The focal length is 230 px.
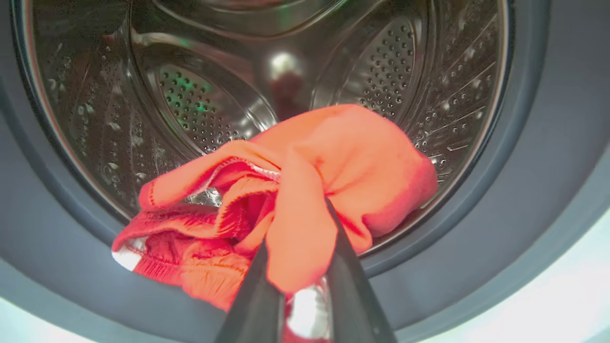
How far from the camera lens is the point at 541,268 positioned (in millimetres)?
106

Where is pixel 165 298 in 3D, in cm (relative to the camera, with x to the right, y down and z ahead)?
(-10.6, 10.3, 17.3)

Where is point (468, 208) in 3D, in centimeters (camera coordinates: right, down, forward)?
(10.2, 2.8, 14.2)

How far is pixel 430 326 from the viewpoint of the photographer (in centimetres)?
13.7

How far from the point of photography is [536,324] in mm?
141

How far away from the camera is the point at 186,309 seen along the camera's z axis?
0.174 meters

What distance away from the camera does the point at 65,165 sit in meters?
0.168

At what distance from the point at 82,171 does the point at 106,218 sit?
0.044 meters

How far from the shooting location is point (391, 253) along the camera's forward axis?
182 millimetres

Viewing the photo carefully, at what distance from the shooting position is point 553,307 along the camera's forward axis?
0.133 m

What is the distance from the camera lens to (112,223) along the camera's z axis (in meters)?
0.182

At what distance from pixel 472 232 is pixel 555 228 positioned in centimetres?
4.2

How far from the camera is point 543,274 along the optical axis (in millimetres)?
118

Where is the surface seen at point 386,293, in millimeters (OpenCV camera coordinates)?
(60, 94, 166)
